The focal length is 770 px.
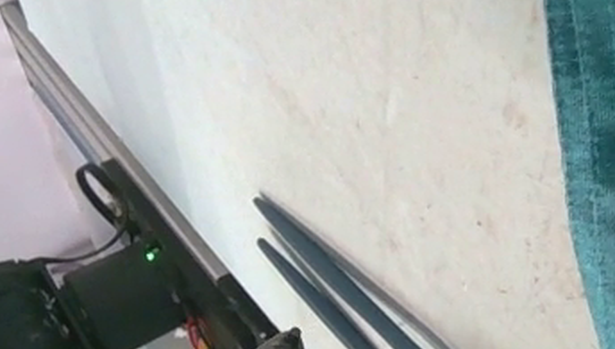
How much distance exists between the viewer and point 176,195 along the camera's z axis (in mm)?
478

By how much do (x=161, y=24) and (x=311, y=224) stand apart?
0.391 ft

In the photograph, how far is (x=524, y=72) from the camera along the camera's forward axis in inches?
6.24

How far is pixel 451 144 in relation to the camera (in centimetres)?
19.5

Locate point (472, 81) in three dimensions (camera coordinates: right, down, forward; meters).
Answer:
(0.038, -0.021, 0.176)

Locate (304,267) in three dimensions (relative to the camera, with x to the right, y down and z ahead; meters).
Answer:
(0.000, 0.039, 0.329)

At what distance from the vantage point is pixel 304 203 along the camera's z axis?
0.301 m

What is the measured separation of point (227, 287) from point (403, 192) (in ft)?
0.821

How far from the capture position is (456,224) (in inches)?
8.18

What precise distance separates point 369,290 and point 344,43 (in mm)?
99

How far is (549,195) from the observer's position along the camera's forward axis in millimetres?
167

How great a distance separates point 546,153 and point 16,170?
726mm

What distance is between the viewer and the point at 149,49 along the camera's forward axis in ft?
1.293

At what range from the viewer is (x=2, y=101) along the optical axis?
0.768m

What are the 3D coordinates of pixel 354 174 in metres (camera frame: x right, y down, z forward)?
(0.016, 0.000, 0.252)

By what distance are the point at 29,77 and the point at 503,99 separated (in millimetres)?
654

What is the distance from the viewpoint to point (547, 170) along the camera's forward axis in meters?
0.164
